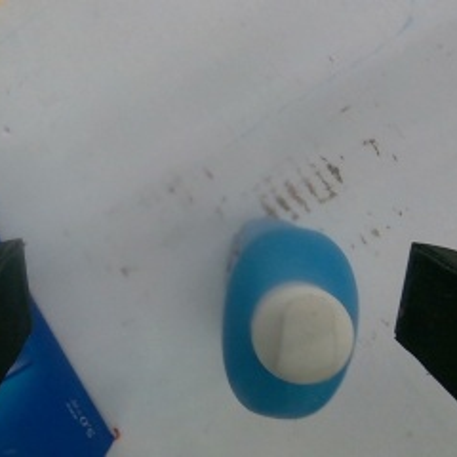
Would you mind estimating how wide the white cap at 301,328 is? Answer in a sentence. That'd be about 3.2 cm.
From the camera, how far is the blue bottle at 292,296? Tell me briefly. Close to 13.4 cm.
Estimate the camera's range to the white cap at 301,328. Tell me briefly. 13.1 cm.
